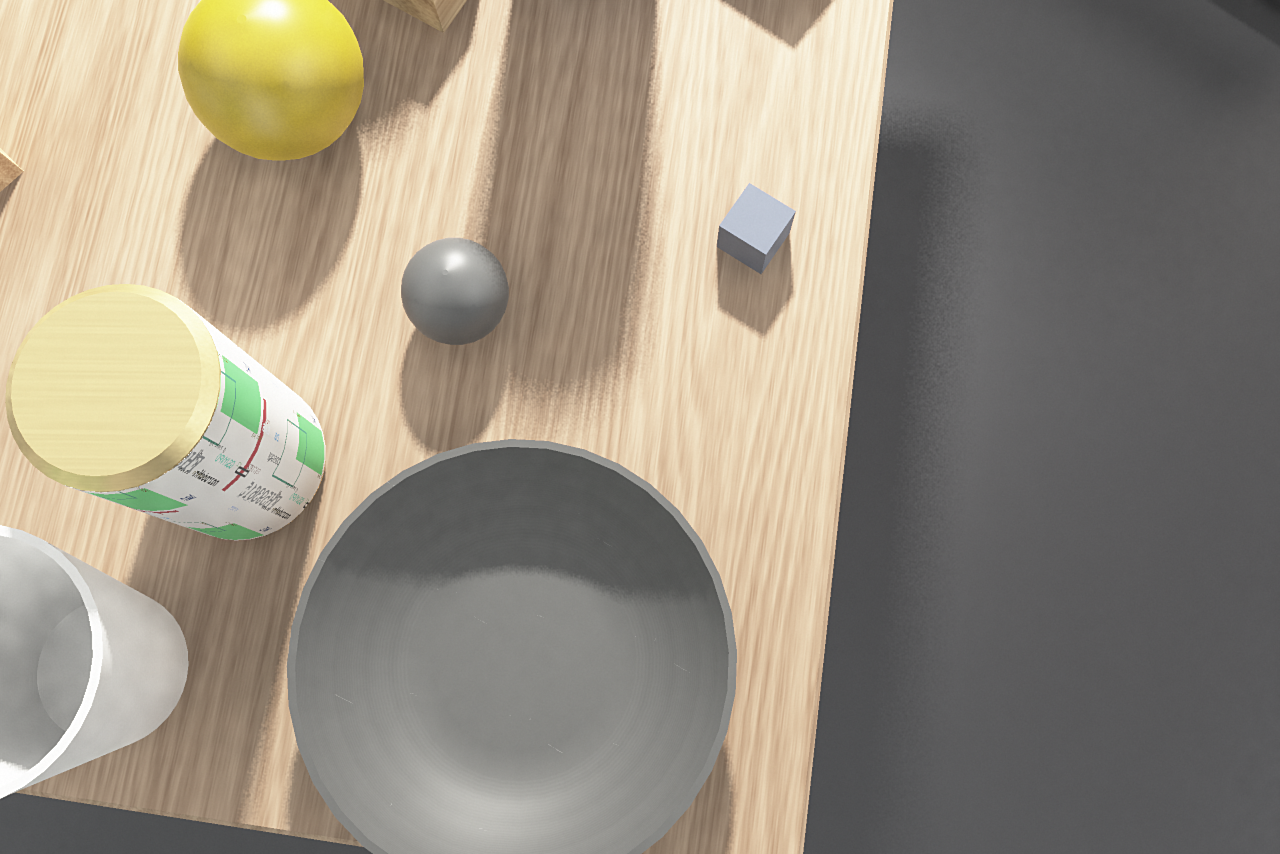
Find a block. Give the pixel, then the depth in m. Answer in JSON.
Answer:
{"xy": [755, 228], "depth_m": 0.459}

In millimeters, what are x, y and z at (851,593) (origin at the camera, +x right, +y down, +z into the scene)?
(247, 195, 1332)

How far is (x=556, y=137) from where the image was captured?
1.621ft

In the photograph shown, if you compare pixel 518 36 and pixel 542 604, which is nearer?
pixel 542 604

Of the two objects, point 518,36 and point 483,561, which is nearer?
point 483,561

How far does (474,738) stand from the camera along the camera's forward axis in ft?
1.424

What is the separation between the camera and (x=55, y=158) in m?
0.496

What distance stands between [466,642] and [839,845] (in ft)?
3.139

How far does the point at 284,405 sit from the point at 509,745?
0.153 meters

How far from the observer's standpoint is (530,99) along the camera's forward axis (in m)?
0.499

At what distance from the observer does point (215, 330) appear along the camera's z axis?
0.367 metres

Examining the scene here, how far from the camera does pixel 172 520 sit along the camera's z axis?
0.401 meters

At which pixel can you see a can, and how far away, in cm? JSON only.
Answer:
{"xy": [162, 415], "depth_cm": 34.3}

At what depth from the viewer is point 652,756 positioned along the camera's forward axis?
42.2 cm

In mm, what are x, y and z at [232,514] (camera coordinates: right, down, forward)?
(-146, 31, 408)

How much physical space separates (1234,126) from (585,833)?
140.9cm

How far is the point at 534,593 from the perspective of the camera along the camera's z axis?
1.463 ft

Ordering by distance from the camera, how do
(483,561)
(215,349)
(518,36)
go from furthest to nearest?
1. (518,36)
2. (483,561)
3. (215,349)

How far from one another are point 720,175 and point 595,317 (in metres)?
0.083
